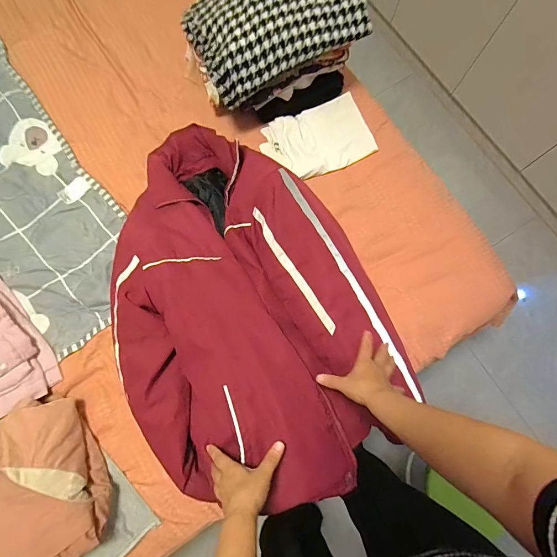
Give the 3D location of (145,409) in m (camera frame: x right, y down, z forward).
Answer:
(-0.238, 0.234, 0.617)

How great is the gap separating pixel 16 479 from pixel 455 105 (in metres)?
1.870

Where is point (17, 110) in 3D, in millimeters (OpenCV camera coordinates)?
(-659, -423, 870)

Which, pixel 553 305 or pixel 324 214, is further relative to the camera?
pixel 553 305

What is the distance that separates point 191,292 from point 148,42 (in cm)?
78.8

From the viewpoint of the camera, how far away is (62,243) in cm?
78.2

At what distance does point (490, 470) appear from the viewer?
0.341 metres

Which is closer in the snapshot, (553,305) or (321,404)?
(321,404)

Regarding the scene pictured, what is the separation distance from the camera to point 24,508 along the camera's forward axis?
557 mm

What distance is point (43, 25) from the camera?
953 mm

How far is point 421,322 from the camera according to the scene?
2.539 feet

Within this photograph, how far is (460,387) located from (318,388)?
87.3 centimetres

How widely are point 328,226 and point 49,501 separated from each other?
27.63 inches

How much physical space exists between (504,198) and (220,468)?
157.0cm

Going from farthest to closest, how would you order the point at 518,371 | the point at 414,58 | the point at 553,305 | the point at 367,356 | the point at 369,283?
the point at 414,58
the point at 553,305
the point at 518,371
the point at 369,283
the point at 367,356

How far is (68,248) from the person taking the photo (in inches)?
30.73

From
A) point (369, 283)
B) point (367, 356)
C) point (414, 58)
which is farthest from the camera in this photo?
point (414, 58)

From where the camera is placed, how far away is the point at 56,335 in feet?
2.426

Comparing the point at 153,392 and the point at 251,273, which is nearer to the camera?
the point at 153,392

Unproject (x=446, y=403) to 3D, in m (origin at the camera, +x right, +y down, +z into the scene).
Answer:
(0.606, 0.450, 1.244)

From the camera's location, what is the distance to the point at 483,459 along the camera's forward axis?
0.350 meters

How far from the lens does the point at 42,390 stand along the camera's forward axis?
27.20 inches

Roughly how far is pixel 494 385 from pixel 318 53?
1.237 meters
